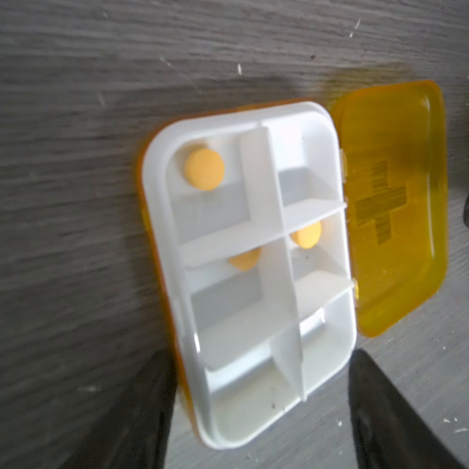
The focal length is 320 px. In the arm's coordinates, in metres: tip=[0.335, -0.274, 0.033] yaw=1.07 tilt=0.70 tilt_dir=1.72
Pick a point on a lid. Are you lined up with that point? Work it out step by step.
Lid: pixel (391, 127)
Going straight down, the gripper lands at: (242, 361)
Error right in the picture ≈ 0.077 m
Error up in the picture ≈ 0.074 m
Picture right, in the arm's axes = (cos(yaw), sin(yaw)) = (cos(1.07), sin(1.07)) = (0.480, 0.877)
Picture up, in the arm's axes = (-sin(yaw), cos(yaw)) = (-0.877, 0.480)
Move = error right · picture right + error up · picture up = 0.077 · (0.480, 0.877) + 0.074 · (-0.877, 0.480) = (-0.028, 0.103) m
New position = tip + move = (0.335, -0.274) + (-0.028, 0.103) = (0.307, -0.171) m
Length of the move = √((-0.028)² + 0.103²) = 0.107 m
Lined up (within 0.02 m)? 0.107 ≥ 0.02, so no
